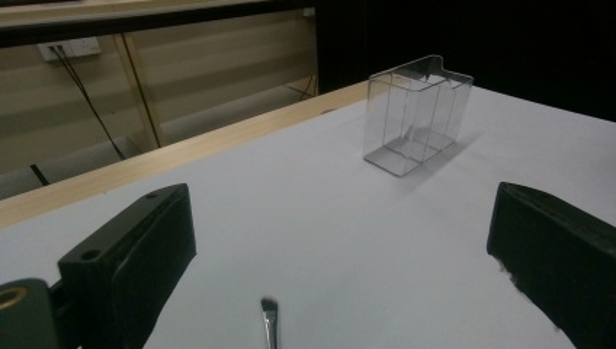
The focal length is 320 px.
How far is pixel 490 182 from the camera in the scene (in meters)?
0.331

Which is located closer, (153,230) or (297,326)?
(153,230)

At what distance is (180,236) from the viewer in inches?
3.28

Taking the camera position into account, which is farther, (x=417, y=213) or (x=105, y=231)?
(x=417, y=213)

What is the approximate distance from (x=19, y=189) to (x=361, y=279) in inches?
71.28

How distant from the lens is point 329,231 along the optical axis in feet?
0.912

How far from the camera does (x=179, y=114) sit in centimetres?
143.7

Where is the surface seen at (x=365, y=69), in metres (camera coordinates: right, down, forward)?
(0.232, -0.420, 1.254)

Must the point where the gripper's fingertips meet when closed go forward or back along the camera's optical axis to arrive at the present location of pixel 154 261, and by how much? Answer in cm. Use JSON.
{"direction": "back", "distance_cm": 4.2}

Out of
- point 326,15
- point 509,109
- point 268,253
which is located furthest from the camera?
point 326,15

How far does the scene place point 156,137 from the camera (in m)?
1.422

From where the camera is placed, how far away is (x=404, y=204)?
1.001 feet

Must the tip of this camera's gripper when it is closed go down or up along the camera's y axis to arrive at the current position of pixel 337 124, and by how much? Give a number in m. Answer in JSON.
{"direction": "up", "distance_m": 0.077}

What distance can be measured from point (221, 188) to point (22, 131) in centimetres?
120.4

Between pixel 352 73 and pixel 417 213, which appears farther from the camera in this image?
pixel 352 73

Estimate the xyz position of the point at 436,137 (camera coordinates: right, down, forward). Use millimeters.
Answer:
(145, -41, 353)

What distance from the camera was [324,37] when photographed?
1.300 m

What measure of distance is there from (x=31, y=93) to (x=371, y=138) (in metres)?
1.263

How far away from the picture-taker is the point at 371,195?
317 mm

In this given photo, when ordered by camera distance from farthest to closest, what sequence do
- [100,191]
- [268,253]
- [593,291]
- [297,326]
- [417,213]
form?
[100,191] > [417,213] > [268,253] > [297,326] > [593,291]

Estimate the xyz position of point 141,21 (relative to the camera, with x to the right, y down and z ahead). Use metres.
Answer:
(-0.453, -0.419, 0.853)

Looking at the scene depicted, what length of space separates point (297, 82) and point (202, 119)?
0.540 m

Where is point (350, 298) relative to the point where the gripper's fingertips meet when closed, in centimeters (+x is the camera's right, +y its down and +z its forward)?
(2.0, 8.2, 11.2)

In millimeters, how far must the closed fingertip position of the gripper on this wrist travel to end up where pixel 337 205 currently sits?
195

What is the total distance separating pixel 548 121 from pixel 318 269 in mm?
415

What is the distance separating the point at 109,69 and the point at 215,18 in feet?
1.706

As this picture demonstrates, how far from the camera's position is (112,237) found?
0.207 feet
